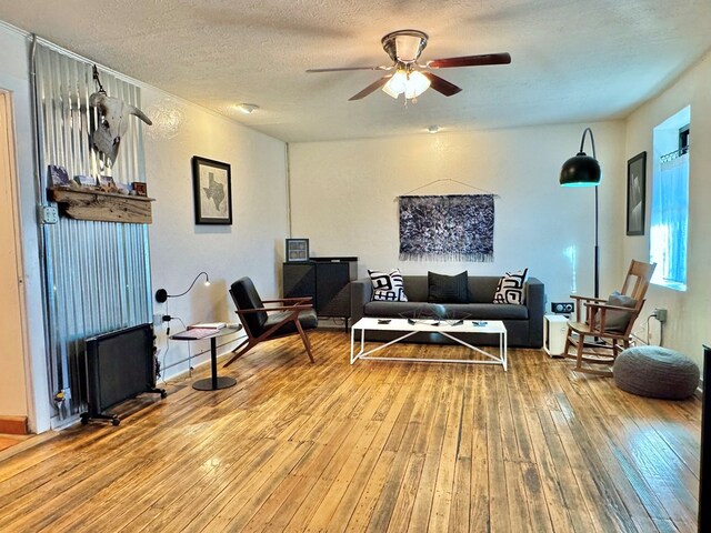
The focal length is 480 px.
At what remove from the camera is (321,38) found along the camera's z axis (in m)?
3.01

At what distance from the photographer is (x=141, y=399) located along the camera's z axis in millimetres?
3668

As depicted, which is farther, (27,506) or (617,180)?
(617,180)

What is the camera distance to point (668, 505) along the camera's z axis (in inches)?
83.6

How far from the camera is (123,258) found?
11.9ft

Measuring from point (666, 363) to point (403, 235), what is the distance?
11.4 feet

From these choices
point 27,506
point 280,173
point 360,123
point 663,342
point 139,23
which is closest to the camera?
point 27,506

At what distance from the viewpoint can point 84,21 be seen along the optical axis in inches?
108

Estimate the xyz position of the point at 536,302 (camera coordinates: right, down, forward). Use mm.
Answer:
(1904, 381, 5020)

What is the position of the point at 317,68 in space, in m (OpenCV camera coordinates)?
(-0.29, -1.49, 3.58)

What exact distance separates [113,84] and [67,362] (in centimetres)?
206

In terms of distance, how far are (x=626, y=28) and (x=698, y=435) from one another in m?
2.50

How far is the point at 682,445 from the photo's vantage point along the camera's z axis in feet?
8.88

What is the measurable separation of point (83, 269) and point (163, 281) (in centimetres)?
88

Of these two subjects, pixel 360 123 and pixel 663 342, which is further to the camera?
pixel 360 123

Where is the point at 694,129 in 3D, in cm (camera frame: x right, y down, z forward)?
(262, -106, 368)

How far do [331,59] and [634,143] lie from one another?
3687 mm

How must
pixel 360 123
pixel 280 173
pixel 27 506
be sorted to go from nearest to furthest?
1. pixel 27 506
2. pixel 360 123
3. pixel 280 173

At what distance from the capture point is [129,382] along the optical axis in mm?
3443

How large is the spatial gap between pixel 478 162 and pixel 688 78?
2.50 m

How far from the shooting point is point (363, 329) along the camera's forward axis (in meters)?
4.54

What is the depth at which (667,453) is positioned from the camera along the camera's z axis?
8.59 ft

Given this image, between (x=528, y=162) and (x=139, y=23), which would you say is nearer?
(x=139, y=23)
